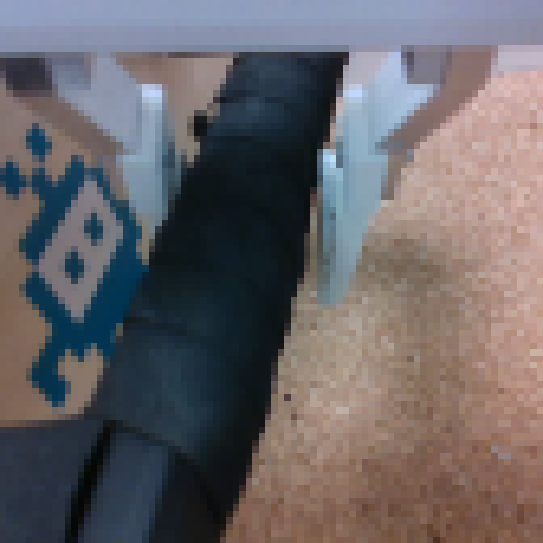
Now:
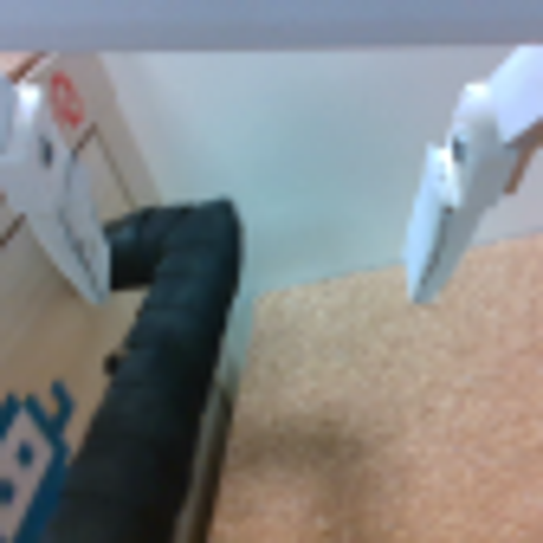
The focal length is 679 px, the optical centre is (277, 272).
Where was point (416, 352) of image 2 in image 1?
[511, 170]
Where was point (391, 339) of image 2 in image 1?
[481, 155]
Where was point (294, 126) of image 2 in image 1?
out of view
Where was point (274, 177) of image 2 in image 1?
out of view
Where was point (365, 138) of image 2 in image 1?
out of view
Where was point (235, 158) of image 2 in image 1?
out of view
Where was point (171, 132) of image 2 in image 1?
out of view
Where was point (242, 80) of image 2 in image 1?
out of view
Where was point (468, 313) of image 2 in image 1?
out of view
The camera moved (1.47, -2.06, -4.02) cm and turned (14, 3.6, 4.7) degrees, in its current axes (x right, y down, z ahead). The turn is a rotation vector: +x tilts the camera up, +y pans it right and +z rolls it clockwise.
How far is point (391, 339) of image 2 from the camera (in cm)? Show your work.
In image 1: (481, 155)
Lens distortion: small
With the camera's turn undone = (481, 155) rotated by (-14, -3.6, -4.7) degrees = (429, 308)
Shift in x = 429 - 391 = 38 px
Pixels from centre = 429 - 277 = 152 px
Depth = (focal length * move right - pixels from centre * move ahead) / shift = (679 * 1.47 - 152 * (-4.02)) / 38 = (998.13 - (-611.04)) / 38 = 1609.17 / 38 = 42.3 cm
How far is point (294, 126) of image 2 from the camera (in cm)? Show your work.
In image 1: out of view, so can't triangulate
Depth by eye: about 44.5 cm
